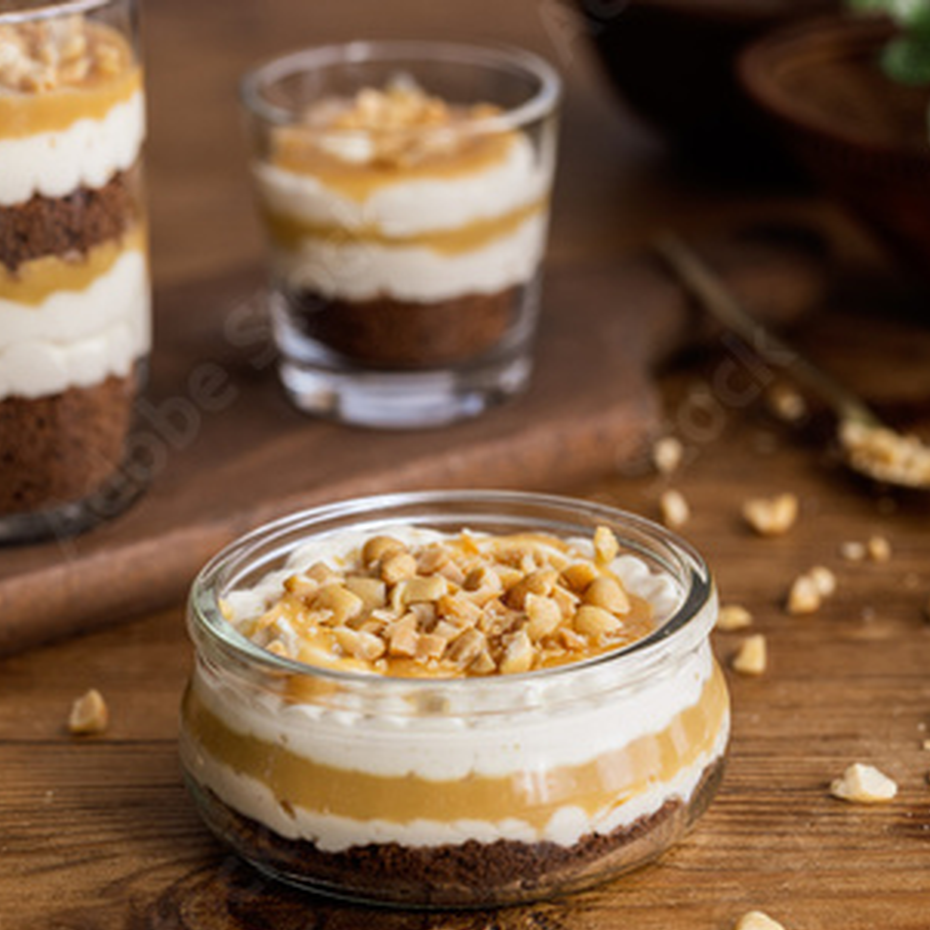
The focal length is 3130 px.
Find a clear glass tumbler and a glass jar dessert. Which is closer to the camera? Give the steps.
Clear glass tumbler: pixel (404, 223), depth ≈ 69.2 cm
Glass jar dessert: pixel (454, 697), depth ≈ 51.1 cm
Compare the depths: 51.1 < 69.2
Closer to the camera: glass jar dessert
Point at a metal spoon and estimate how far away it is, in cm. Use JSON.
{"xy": [839, 398], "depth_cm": 74.2}
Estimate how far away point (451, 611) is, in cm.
53.7
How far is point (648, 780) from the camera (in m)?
0.532
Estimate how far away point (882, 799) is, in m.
0.565
